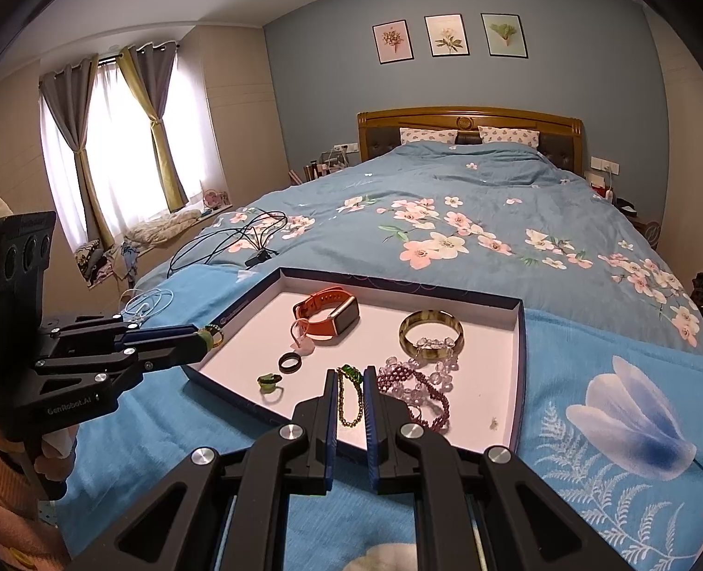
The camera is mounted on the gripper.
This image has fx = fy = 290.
Depth reading at the point at [443, 151] (m)? 1.665
Depth reading at the point at [314, 464] (m)? 0.068
Depth reading at the point at [196, 192] (m)? 2.391
Depth reading at the point at [313, 483] (m)? 0.063
Depth reading at the point at [579, 305] (m)? 0.372
